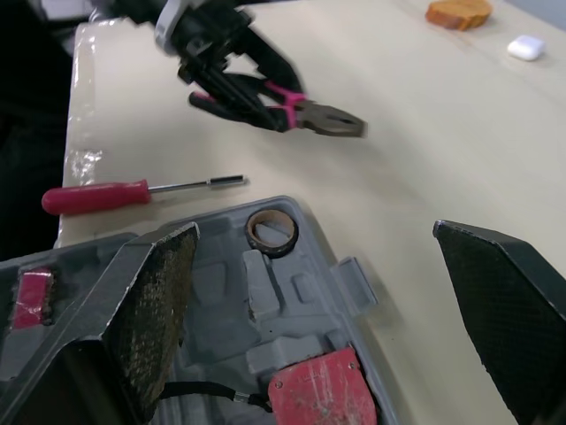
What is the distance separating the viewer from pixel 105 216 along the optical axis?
301mm

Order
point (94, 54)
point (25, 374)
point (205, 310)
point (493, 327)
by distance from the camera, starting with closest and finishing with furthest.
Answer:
point (25, 374), point (493, 327), point (205, 310), point (94, 54)

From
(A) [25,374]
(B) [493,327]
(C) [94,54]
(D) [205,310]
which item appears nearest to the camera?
(A) [25,374]

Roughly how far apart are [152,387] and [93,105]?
0.432 metres

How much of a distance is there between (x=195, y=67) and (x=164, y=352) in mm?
236

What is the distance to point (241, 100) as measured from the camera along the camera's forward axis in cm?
27.0

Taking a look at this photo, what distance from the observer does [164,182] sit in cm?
32.8

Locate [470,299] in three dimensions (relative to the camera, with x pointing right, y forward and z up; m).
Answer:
(0.045, 0.083, -0.021)

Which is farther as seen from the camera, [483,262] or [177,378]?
[177,378]

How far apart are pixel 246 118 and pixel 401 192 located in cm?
16.0

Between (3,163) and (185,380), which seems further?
(3,163)

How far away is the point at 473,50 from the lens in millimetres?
545

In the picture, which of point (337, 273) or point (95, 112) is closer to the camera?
point (337, 273)

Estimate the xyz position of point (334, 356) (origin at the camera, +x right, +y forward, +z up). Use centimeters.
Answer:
(3.1, 21.4, -8.9)

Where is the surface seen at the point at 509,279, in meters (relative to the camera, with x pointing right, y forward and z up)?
(0.044, 0.068, -0.013)

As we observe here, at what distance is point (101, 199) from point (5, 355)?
13.5cm

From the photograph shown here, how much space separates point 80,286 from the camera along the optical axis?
0.248 metres

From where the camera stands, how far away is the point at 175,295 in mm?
80

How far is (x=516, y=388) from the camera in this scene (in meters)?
0.067

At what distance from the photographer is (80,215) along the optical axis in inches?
11.87

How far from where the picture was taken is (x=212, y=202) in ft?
1.024

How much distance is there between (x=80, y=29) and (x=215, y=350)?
0.599 metres

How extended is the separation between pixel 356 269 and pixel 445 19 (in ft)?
1.766
